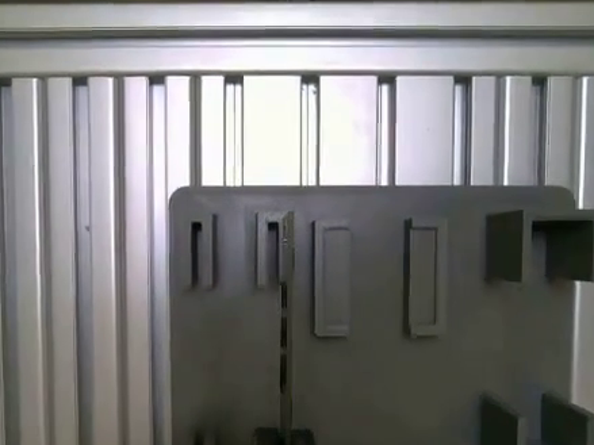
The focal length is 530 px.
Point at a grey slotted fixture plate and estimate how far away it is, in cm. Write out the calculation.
Location: (413, 329)
Endpoints: (172, 357), (570, 357)
Span in the image = 570 − 172 = 398 px
Actual span ≈ 20.6 cm
Distance = focal length × actual span ÷ span in the image = 530 × 20.6 ÷ 398 = 27.4 cm
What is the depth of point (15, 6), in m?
0.272
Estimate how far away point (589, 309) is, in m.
0.280
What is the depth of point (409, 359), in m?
0.272
